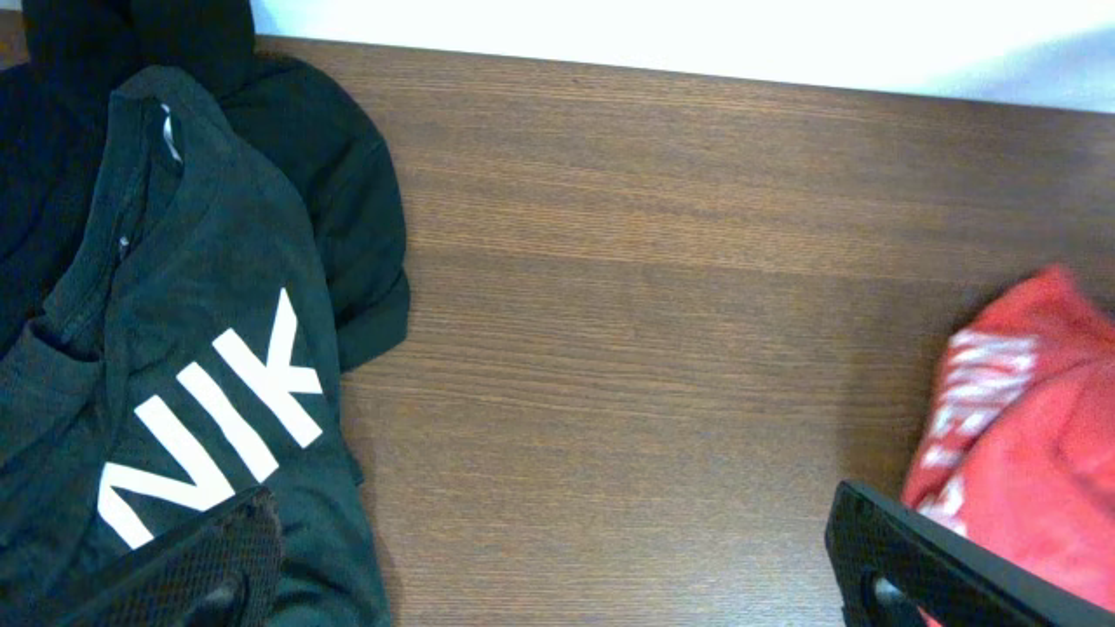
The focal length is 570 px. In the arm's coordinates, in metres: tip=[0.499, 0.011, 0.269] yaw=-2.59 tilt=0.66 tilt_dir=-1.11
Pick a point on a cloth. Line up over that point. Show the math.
Cloth: at (1013, 471)
Where the gripper would land: (527, 451)
Offset right in the image ≈ 0.295 m
Offset up in the image ≈ -0.010 m
Image right, in the arm's axes = (cos(yaw), sin(yaw)) = (cos(-2.59), sin(-2.59)) = (-0.852, -0.524)
Image up, in the arm's axes = (-sin(yaw), cos(yaw)) = (0.524, -0.852)
Move = offset right · image right + offset up · image up = 0.295 · (-0.852, -0.524) + (-0.010) · (0.524, -0.852) = (-0.257, -0.146) m
Target = tip + move = (0.499, 0.011) + (-0.257, -0.146) = (0.242, -0.135) m
Distance to move = √((-0.257)² + (-0.146)²) = 0.296 m
Lined up to begin with (within 0.02 m)? 0.296 ≥ 0.02, so no
